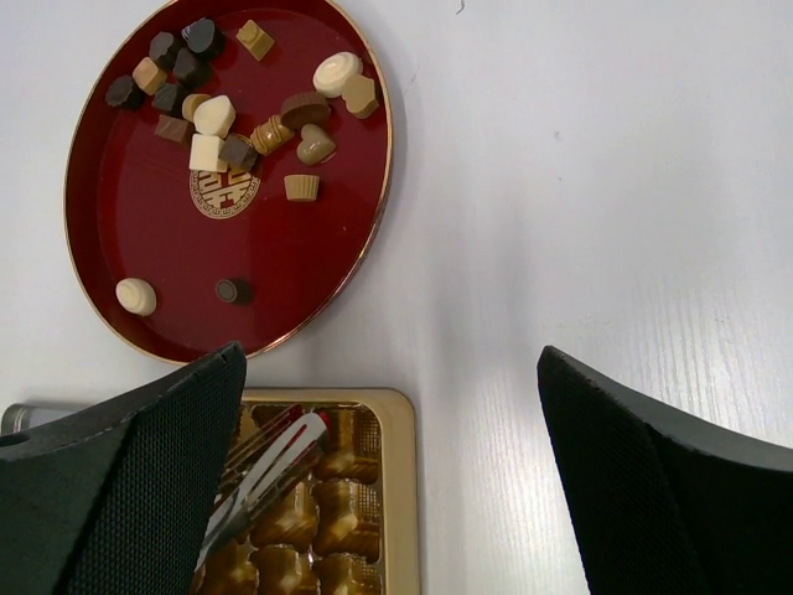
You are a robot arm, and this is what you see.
The forward distance from the fingertips along the approach axis to the chocolate at 125,93 is 31.4 cm.
The depth of the red plate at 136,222 is 41.6 cm.
Measured at the fingertips, my distance to the gold tin at 340,536 is 20.0 cm.
Measured against the claw, the chocolate at 125,93 lies left.
Relative to my fingers, the red plate is on my left.
